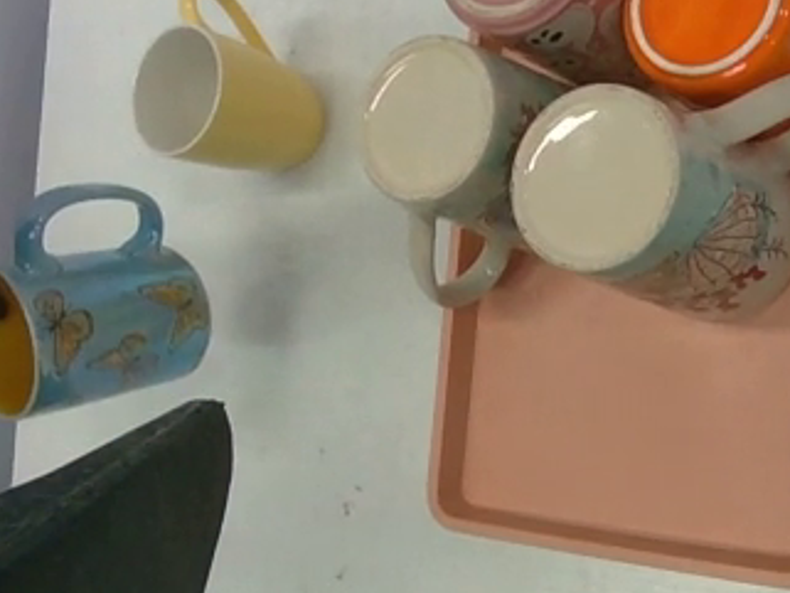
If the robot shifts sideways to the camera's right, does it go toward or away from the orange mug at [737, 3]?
toward

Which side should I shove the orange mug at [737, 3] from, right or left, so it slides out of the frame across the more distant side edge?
right

